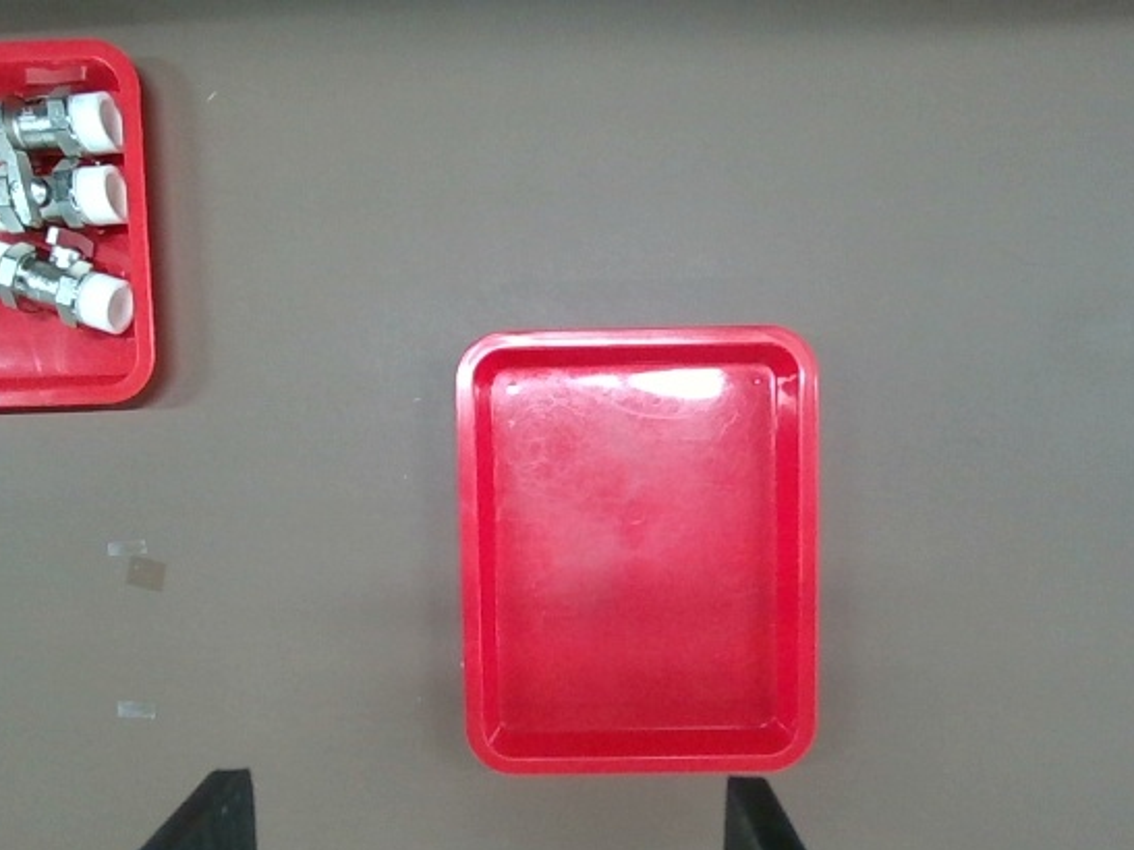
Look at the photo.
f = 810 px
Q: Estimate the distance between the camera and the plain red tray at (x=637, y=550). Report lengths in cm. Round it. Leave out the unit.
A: 62
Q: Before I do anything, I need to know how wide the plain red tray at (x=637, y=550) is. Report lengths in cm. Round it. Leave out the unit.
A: 27
